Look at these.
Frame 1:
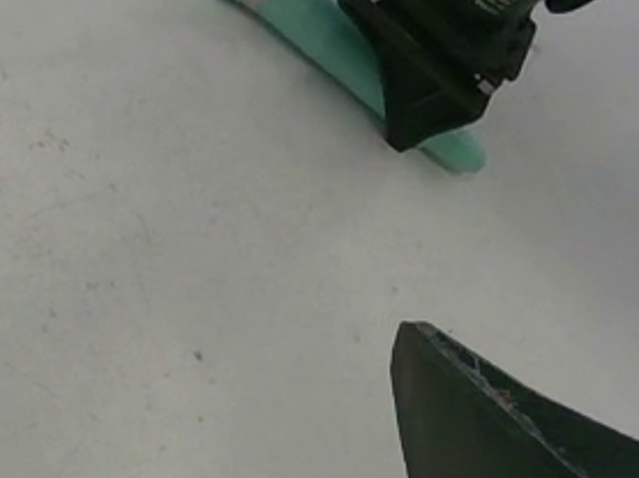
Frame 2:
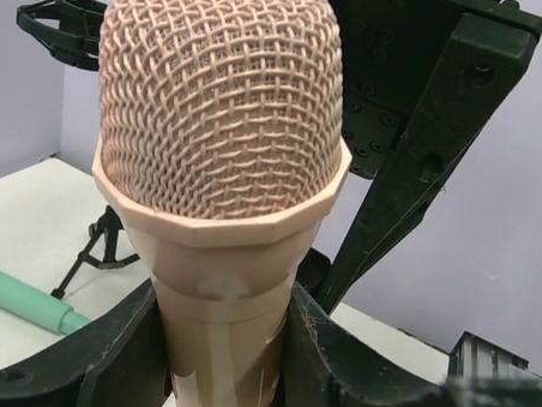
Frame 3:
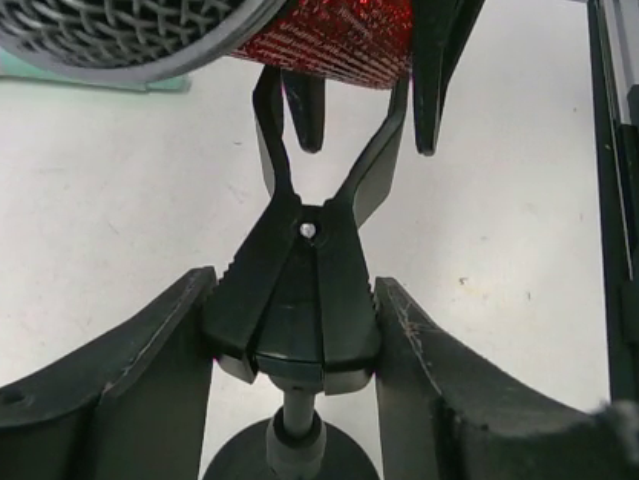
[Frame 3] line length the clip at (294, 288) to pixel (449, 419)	67 mm
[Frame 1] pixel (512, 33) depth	493 mm
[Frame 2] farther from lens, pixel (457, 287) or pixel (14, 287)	pixel (457, 287)
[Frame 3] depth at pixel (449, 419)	68 mm
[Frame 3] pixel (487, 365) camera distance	92 mm
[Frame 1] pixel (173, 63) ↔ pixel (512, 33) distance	183 mm
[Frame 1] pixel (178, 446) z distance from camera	400 mm
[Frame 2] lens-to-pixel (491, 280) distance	657 mm
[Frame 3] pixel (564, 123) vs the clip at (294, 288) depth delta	433 mm
